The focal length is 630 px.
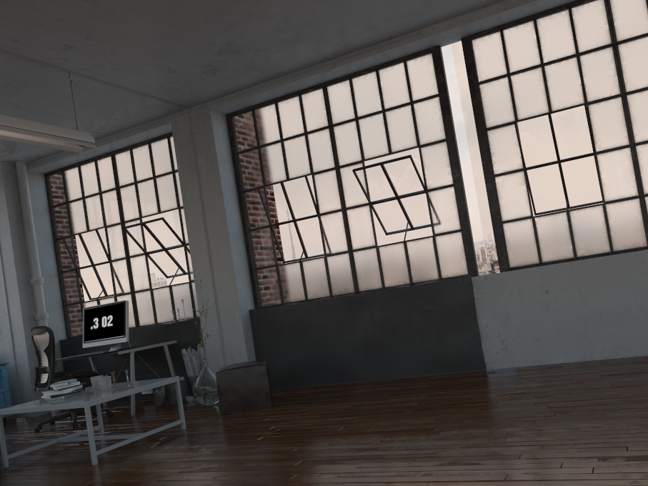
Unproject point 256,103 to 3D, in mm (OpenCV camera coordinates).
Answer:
(-751, -1553, 7183)

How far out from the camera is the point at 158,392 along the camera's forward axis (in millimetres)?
6942

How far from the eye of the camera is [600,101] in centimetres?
562

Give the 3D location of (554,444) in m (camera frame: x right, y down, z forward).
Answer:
(1.16, 1.02, 3.13)

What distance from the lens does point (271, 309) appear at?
22.8 ft

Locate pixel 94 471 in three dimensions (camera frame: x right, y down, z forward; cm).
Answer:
(-154, 153, 421)

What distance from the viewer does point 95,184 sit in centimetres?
836

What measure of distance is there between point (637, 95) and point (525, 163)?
1.07 metres

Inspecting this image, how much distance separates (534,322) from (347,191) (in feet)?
7.64

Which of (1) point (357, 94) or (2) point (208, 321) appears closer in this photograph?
(1) point (357, 94)

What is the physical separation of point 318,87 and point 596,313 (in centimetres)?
361

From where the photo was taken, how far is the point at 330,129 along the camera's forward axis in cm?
678

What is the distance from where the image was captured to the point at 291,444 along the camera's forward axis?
13.3 ft

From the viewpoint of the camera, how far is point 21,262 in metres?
8.16

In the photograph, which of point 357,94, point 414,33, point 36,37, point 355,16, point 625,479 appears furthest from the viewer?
point 357,94

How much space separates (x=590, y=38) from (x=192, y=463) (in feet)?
15.9

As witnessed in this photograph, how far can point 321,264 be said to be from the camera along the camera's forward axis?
6.86 meters

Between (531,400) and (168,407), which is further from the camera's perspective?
(168,407)

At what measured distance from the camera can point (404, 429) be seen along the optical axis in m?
3.99

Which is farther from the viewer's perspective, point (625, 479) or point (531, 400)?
point (531, 400)

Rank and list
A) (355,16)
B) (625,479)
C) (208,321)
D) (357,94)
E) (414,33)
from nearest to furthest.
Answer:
(625,479) → (355,16) → (414,33) → (357,94) → (208,321)

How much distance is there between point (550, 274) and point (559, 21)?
7.52ft

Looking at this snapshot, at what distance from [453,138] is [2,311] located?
6.05 metres
